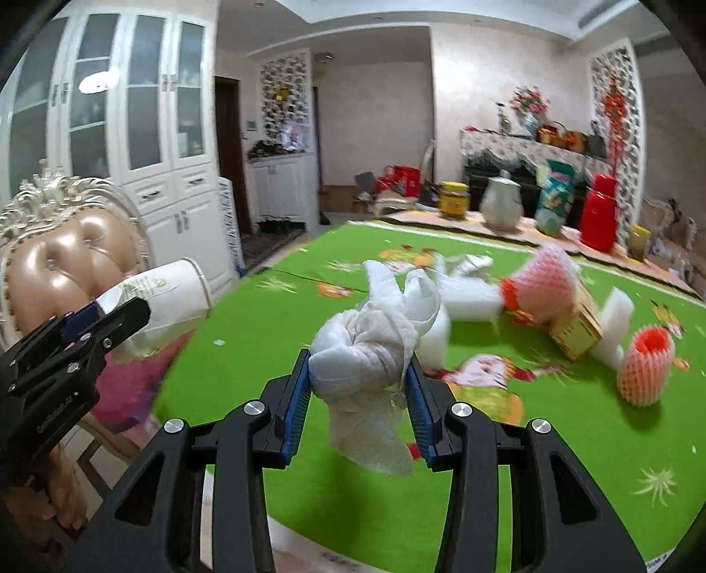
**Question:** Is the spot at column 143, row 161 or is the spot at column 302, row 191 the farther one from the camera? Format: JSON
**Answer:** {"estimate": "spot at column 302, row 191"}

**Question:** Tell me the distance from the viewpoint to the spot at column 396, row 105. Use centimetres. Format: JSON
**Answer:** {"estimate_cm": 318.3}

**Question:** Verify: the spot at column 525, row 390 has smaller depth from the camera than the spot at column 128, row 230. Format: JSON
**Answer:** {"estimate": true}

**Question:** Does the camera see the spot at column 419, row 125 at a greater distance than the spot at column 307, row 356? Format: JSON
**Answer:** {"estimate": true}

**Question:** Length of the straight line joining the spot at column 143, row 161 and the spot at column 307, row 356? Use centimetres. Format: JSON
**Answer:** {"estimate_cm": 171.2}

